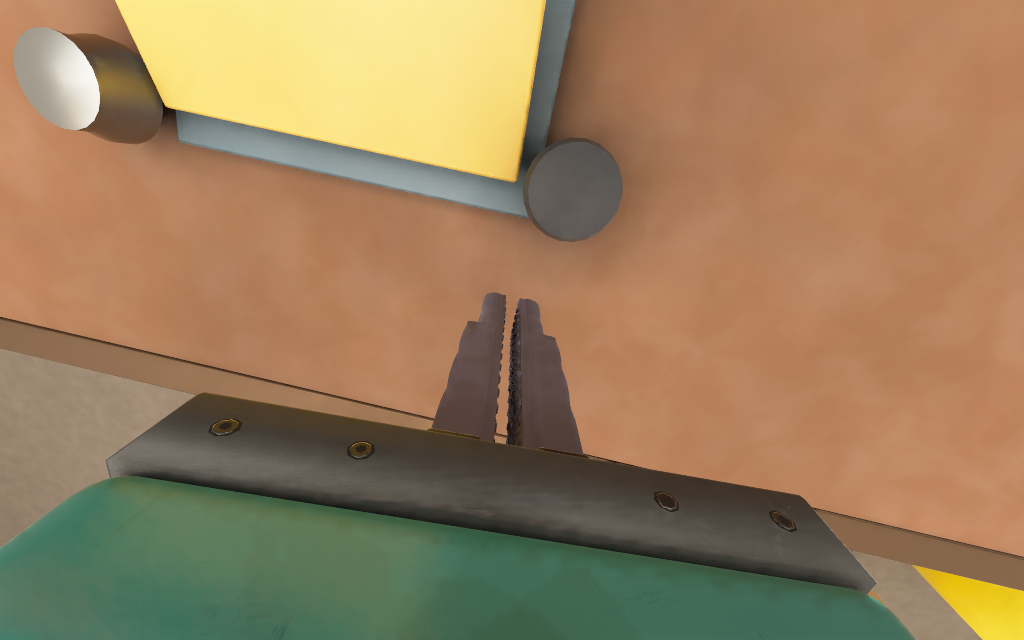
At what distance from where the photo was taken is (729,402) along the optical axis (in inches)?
10.16

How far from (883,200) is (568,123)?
18.0cm

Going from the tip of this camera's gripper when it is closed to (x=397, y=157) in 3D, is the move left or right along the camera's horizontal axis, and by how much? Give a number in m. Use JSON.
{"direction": "left", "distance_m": 0.065}

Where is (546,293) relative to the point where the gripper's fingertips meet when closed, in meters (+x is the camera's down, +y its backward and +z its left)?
(-0.015, -0.037, -0.024)

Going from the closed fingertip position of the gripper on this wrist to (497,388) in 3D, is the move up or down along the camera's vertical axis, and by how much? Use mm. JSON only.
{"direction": "down", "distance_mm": 24}

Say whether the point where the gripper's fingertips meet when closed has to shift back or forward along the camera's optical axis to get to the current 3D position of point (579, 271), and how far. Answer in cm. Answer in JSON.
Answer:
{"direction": "forward", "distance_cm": 3.0}

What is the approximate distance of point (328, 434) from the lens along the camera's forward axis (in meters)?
0.07

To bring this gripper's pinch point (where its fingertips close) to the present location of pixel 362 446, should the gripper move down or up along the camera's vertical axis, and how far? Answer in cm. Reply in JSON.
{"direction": "down", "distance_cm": 2.5}

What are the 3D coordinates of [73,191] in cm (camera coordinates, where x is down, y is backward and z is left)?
(-8.7, -25.5, 29.8)

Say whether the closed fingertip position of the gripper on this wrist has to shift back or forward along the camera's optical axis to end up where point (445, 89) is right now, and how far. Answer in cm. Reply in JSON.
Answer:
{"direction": "back", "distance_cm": 3.2}

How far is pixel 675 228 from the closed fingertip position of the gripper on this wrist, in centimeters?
11.4

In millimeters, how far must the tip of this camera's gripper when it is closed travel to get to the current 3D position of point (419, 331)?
85

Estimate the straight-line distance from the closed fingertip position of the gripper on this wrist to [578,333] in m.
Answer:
0.07

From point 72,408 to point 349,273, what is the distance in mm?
1987

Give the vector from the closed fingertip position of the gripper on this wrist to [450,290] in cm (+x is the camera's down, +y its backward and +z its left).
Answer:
(-1.8, -4.3, 3.9)

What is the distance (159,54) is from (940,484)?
54.3cm

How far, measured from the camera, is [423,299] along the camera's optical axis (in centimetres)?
25.5

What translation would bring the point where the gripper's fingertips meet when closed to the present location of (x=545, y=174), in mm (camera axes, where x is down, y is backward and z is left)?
(-66, 33, -18)

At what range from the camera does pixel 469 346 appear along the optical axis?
138mm

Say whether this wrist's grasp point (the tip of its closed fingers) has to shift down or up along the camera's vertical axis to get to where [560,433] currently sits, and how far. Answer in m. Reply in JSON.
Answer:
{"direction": "down", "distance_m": 0.033}
